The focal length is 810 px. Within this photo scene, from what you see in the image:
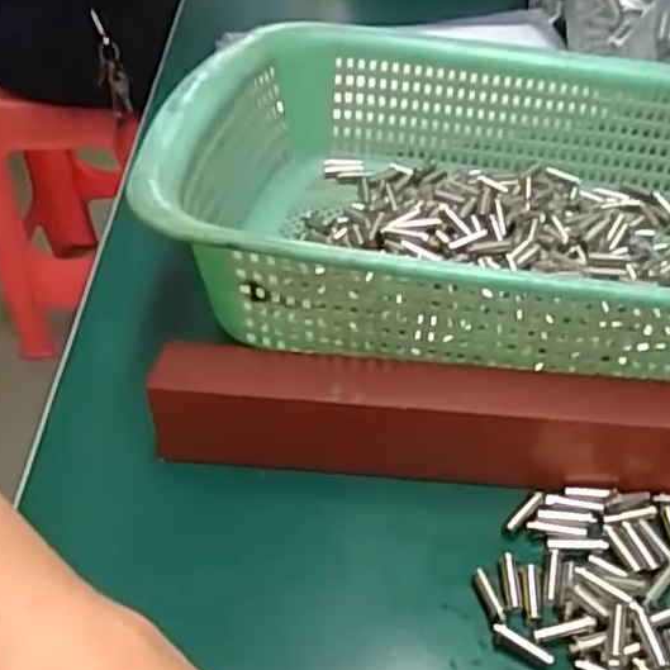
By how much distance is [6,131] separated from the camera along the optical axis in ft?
4.604

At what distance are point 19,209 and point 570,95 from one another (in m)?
1.261

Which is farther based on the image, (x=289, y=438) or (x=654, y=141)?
(x=654, y=141)

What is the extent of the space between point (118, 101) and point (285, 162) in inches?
34.17

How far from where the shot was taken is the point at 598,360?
30.2 centimetres

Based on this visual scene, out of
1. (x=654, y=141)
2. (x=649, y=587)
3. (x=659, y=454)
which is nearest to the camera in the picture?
(x=649, y=587)

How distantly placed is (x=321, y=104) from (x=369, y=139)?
0.032m

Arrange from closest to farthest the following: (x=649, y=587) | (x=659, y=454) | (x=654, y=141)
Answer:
(x=649, y=587)
(x=659, y=454)
(x=654, y=141)

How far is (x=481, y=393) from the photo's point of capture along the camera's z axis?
28.4cm

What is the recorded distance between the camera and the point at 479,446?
0.961 ft

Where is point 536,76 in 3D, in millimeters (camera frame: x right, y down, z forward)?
(111, -139, 438)

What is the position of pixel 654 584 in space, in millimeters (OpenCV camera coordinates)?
(107, 84, 252)

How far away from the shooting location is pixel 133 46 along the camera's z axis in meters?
1.200

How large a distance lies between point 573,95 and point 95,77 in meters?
0.933

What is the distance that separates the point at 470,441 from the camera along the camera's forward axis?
0.291 meters

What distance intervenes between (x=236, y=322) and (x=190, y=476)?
0.210 ft

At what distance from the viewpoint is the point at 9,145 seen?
141.9 cm

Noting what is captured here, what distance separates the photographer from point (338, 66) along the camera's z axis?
1.489ft

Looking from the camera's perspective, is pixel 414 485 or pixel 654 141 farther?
pixel 654 141

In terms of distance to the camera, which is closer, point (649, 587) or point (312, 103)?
point (649, 587)

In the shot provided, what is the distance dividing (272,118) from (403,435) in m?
0.223

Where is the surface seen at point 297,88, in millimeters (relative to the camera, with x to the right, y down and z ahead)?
(-18, -135, 465)

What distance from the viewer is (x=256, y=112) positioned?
0.434m
